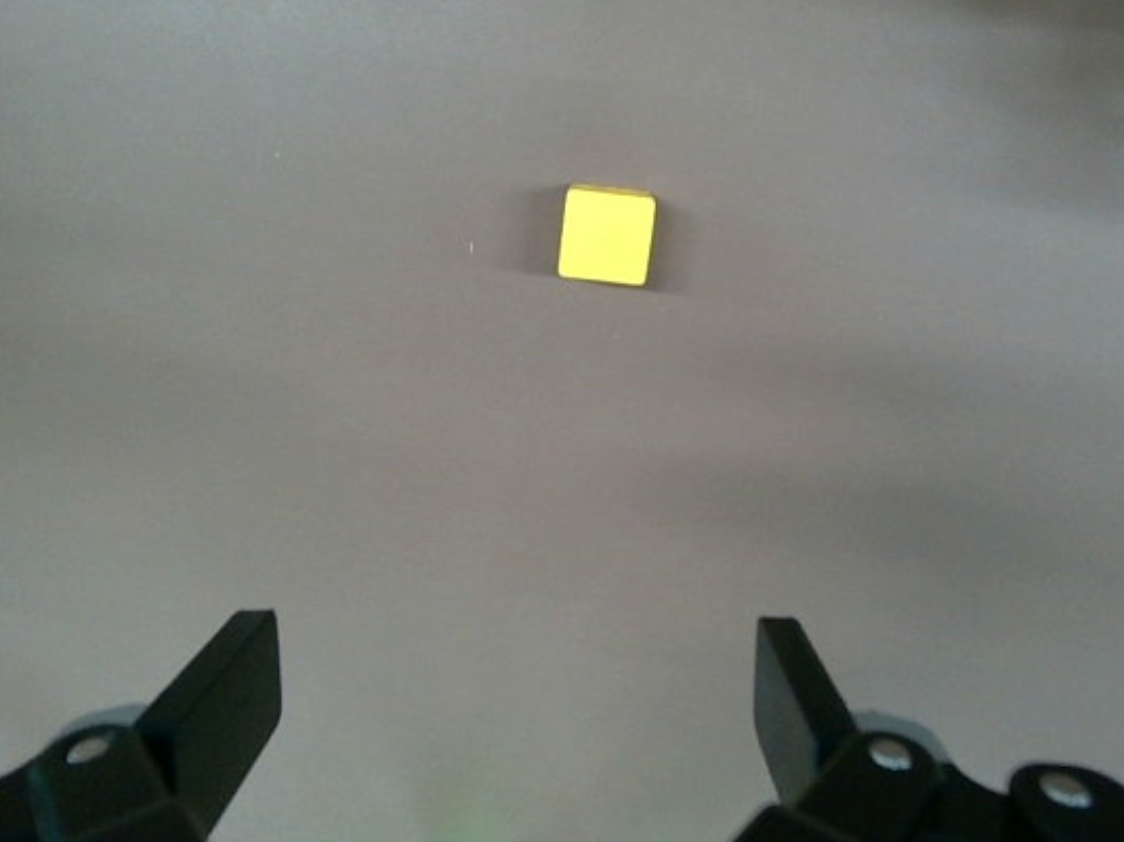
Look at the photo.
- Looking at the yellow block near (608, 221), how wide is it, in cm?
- 5 centimetres.
